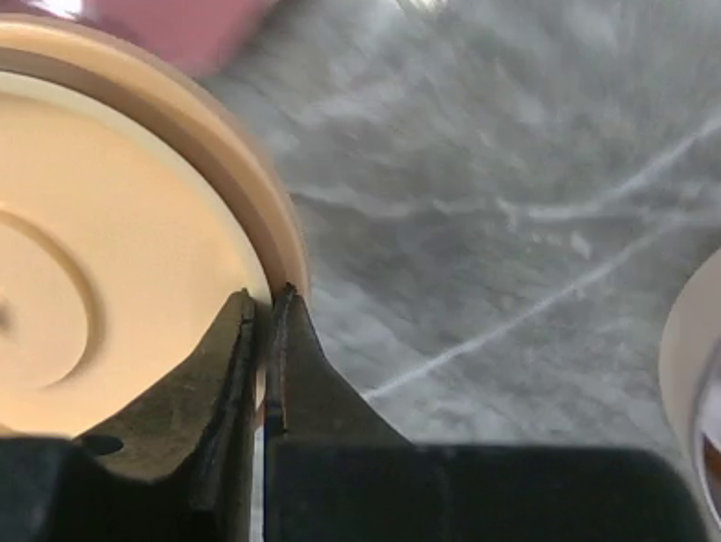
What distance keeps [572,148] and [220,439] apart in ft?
0.701

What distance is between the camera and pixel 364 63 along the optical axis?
26.9cm

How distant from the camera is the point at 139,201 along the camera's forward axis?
0.132 metres

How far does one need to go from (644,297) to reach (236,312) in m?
0.190

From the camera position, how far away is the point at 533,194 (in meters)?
0.270

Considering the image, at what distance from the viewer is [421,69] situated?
26.6 cm

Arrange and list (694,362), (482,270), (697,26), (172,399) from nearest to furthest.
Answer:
(172,399) < (694,362) < (697,26) < (482,270)

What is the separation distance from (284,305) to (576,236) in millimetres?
167

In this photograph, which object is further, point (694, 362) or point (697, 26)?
point (697, 26)

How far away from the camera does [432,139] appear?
0.891ft

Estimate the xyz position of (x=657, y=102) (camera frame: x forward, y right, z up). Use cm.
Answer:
(25.4, 10.1, 5.8)

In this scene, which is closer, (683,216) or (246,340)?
(246,340)

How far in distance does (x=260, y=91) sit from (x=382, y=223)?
0.071 meters

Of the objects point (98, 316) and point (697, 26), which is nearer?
point (98, 316)

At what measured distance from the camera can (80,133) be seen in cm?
12.6

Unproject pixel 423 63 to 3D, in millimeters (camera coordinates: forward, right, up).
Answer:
(265, 23, 76)

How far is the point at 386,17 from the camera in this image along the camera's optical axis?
0.263 meters

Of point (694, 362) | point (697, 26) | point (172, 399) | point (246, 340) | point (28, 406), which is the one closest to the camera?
point (172, 399)

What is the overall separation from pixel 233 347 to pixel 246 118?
0.190 meters

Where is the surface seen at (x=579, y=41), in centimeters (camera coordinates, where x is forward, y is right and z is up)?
(25.4, 7.6, 8.0)

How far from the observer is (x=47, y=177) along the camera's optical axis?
0.431 ft

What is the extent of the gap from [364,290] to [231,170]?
16.5 cm

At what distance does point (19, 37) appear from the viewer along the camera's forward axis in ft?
0.388
